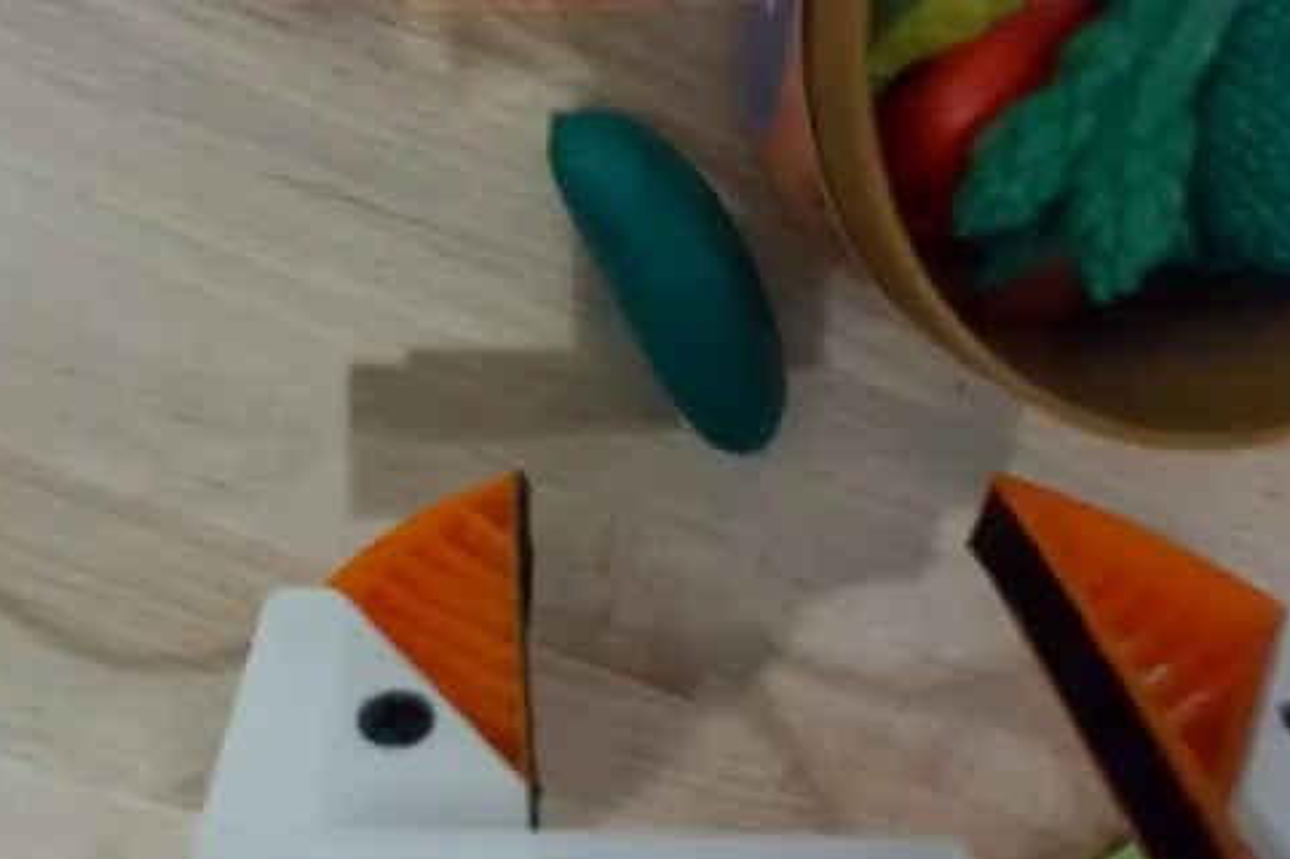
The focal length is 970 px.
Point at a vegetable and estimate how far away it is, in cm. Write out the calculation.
Pixel: (667, 268)
Edges: (592, 109), (770, 441)
Size in the image = sqrt((770 - 592)^2 + (441 - 109)^2) = 377 px
Actual size ≈ 8.8 cm
Distance = focal length * actual size / size in the image = 970 * 8.8 / 377 = 22.6 cm
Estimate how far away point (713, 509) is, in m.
0.270
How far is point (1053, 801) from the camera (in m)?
0.315
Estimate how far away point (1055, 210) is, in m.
0.171
